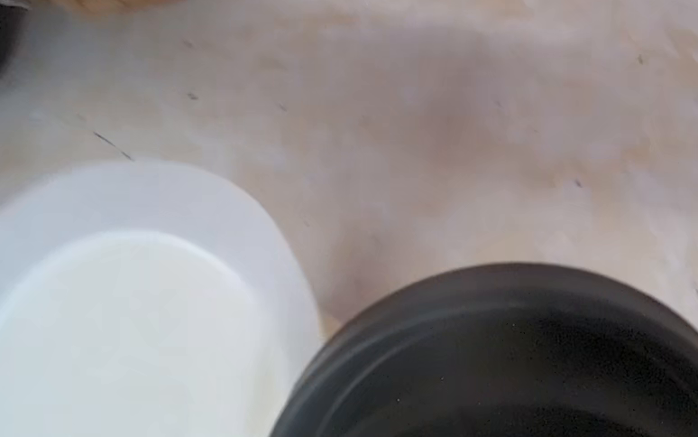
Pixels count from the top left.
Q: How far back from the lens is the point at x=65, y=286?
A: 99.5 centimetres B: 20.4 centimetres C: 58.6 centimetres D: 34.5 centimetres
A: B: 20.4 centimetres
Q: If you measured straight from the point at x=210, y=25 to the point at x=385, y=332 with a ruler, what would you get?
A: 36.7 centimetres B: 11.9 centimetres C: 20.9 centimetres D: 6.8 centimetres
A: A: 36.7 centimetres
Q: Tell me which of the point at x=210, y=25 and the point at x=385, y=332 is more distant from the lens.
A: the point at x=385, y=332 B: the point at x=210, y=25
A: B: the point at x=210, y=25
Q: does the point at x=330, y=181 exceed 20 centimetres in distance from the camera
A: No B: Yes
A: B: Yes
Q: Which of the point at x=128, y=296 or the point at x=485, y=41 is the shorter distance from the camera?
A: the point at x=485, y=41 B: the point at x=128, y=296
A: B: the point at x=128, y=296
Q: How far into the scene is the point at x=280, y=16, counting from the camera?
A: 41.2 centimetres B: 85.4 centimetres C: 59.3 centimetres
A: A: 41.2 centimetres
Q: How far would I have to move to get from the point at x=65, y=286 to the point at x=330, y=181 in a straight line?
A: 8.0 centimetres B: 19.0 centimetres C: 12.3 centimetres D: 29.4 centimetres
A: B: 19.0 centimetres
